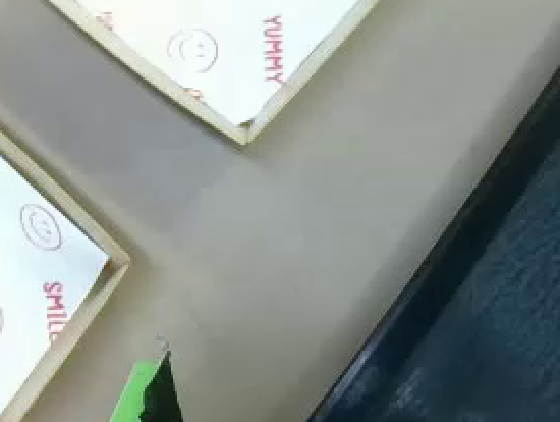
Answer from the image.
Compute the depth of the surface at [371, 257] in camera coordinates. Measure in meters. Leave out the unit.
0.254

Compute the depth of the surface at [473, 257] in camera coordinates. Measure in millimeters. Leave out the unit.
246

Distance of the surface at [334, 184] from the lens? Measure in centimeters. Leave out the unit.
25.7

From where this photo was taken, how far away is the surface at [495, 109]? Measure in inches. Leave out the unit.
10.3

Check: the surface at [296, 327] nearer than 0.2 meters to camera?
No

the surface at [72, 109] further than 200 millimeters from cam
Yes

